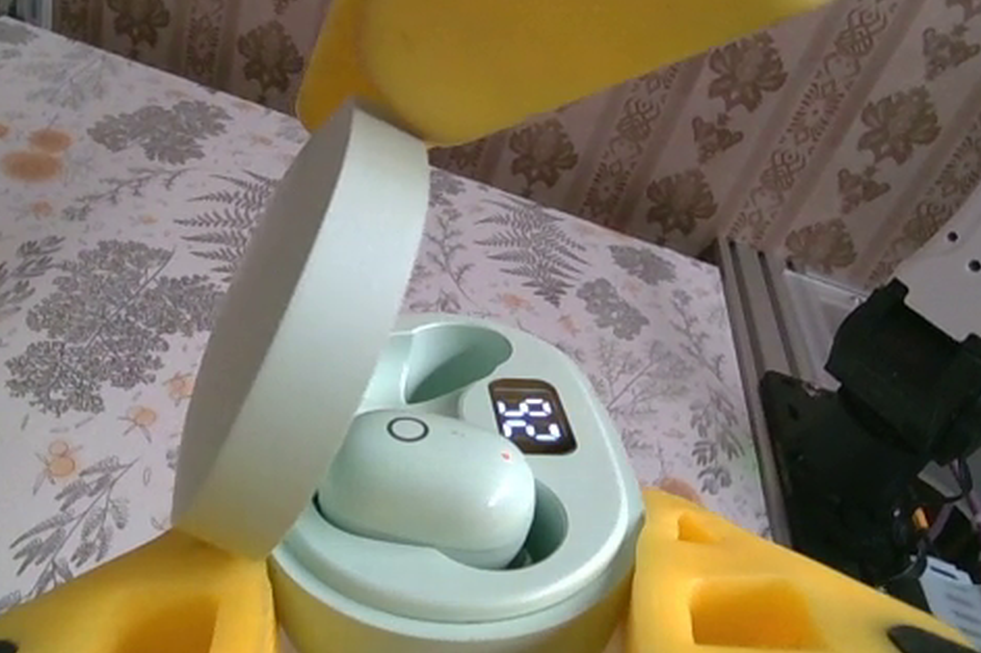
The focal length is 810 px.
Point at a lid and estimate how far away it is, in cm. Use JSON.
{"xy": [308, 317], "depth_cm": 6.0}
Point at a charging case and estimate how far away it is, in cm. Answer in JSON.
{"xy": [429, 639], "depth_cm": 6.6}
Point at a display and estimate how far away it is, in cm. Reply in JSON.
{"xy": [531, 412], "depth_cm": 9.3}
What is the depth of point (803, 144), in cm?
72.8
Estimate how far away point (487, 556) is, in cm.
7.4
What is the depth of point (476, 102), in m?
0.076
